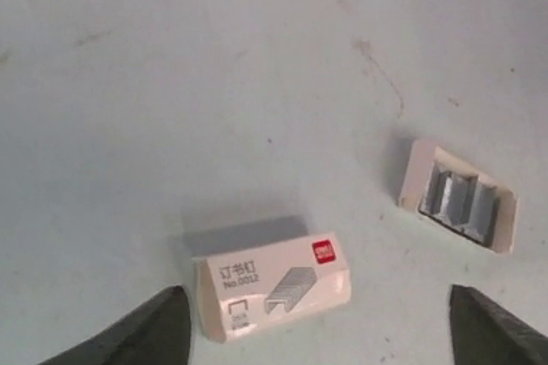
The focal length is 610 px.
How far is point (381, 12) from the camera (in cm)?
29.4
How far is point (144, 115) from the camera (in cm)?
22.3
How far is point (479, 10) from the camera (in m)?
0.331
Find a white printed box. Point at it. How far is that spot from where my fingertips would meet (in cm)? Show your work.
Where the fingertips would meet: at (318, 300), depth ~ 14.9 cm
White printed box: at (274, 283), depth ~ 21.7 cm
Ahead = object depth - fingertip depth = 21.7 - 14.9 = 6.8 cm
Right of the fingertips ~ -1.6 cm
Down from the fingertips ~ 0.2 cm
Total distance = sqrt(ahead**2 + right**2 + down**2) = sqrt(6.8**2 + (-1.6)**2 + 0.2**2) = 7.0 cm
